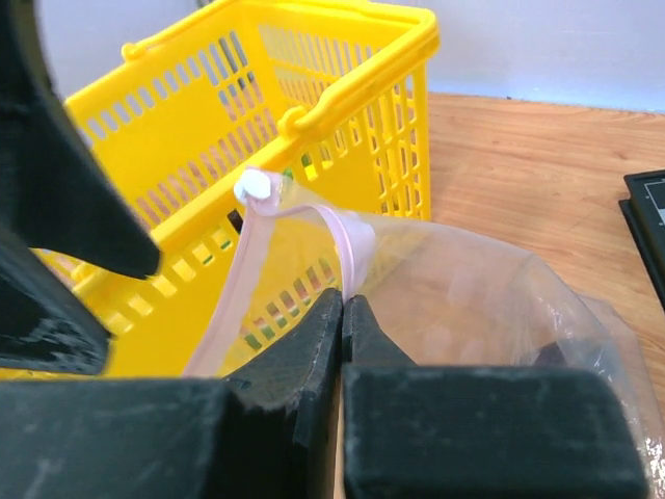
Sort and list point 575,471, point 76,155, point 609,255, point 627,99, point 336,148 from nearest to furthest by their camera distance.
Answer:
1. point 575,471
2. point 76,155
3. point 336,148
4. point 609,255
5. point 627,99

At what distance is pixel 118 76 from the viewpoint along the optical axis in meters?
0.475

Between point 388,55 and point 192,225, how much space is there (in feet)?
0.574

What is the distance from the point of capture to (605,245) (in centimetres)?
42.8

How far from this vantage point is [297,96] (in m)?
0.557

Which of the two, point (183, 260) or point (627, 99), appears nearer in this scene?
point (183, 260)

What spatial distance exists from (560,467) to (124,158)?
0.546m

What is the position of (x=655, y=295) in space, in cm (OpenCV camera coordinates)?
(29.1, 4.2, 38.0)

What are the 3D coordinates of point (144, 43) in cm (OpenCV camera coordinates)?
(-19.7, -21.8, 48.1)

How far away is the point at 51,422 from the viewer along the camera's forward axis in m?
0.033

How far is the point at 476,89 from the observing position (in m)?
0.676

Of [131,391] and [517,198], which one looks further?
[517,198]

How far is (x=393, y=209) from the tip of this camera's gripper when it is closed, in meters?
0.280

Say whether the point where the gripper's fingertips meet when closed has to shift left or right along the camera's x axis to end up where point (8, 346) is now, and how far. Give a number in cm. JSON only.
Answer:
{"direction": "left", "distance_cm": 9.2}

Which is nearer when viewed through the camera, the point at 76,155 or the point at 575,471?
the point at 575,471

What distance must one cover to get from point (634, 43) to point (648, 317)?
0.345 meters

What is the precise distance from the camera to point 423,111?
370 mm

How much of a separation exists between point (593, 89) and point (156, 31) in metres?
0.732

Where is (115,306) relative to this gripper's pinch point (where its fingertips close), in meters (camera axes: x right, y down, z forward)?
(-0.126, 0.015, 0.109)

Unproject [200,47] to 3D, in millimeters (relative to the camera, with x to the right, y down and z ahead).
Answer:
(-150, -231, 516)

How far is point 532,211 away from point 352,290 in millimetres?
415

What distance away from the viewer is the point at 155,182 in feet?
1.754

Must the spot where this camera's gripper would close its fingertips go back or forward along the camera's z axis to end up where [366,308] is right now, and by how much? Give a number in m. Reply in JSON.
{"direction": "back", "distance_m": 0.024}

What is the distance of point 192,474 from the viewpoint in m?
0.033

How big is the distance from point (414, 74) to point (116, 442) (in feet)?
1.145

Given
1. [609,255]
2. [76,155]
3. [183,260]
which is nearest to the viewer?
[76,155]

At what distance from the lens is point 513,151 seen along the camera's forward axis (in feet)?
1.824
